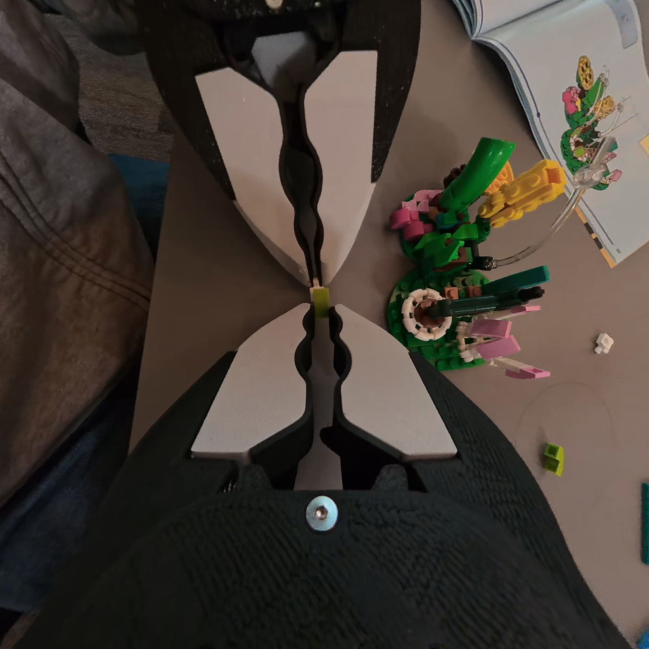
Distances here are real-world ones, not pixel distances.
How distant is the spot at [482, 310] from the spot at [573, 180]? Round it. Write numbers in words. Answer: six centimetres
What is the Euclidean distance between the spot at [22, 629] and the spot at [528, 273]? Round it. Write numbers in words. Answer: sixty centimetres
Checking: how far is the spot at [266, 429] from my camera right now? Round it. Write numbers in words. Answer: seven centimetres
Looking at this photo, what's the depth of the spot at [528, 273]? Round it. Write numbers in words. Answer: fourteen centimetres
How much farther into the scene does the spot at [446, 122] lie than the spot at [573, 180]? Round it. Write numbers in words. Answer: nine centimetres
